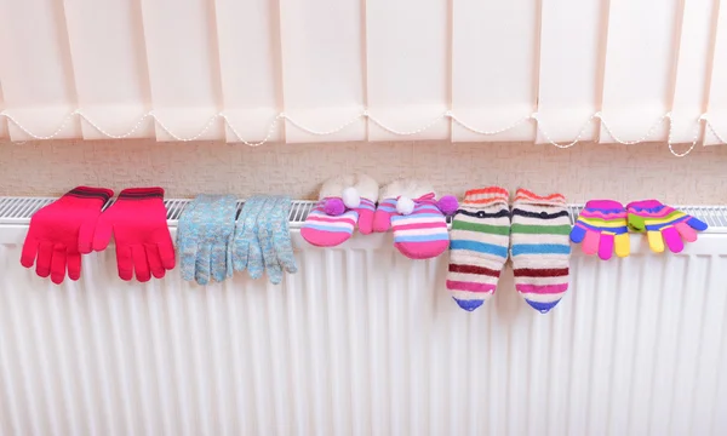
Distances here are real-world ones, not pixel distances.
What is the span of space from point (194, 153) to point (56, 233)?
0.84 feet

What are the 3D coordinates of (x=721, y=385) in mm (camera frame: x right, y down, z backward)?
(589, 276, -1377)

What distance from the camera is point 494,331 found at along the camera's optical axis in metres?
1.37

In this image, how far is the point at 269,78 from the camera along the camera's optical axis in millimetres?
1281

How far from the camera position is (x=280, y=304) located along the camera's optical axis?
4.53 feet

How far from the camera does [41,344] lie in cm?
143

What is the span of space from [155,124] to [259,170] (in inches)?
7.9

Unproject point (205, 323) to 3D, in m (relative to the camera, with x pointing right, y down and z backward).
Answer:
(-0.27, 0.18, -1.41)

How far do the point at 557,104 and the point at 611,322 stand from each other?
365mm

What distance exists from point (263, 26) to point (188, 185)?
13.1 inches

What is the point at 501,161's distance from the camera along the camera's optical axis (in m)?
1.38

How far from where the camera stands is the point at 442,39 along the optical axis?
125cm

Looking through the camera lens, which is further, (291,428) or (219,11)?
(291,428)

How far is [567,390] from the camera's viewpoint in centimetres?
140

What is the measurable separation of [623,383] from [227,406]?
68 cm

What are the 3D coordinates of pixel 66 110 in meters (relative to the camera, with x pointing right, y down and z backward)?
(-0.47, -0.17, -1.31)

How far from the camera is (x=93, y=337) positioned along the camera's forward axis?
142cm

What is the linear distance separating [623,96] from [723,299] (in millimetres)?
364

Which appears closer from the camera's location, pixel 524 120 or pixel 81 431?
pixel 524 120

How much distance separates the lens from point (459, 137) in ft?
4.22
